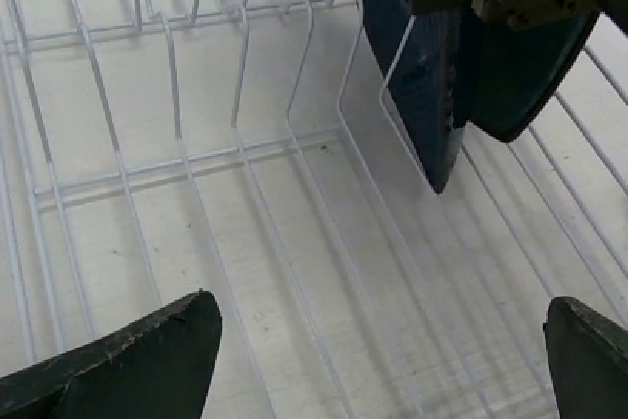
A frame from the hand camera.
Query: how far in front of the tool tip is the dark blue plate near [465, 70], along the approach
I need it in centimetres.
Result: 14.2 cm
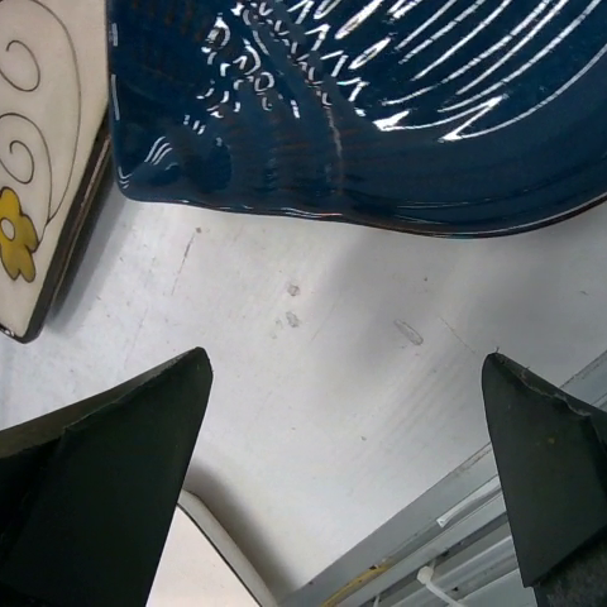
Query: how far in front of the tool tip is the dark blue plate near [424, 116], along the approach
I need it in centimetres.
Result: 5.3 cm
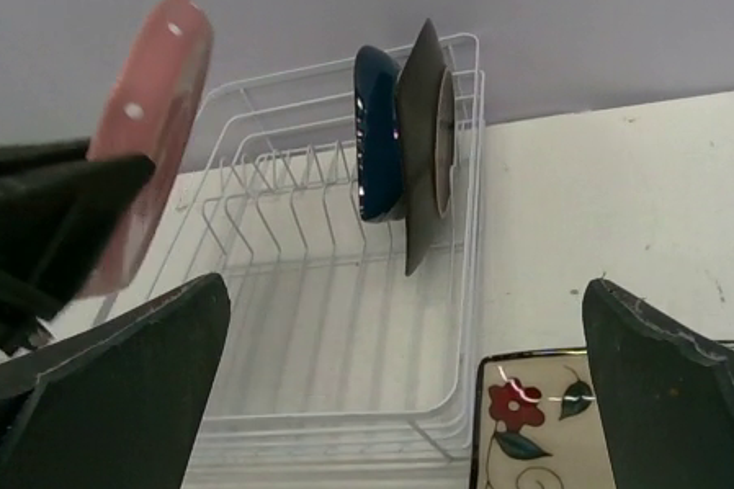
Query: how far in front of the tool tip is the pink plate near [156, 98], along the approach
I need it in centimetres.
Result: 16.8 cm
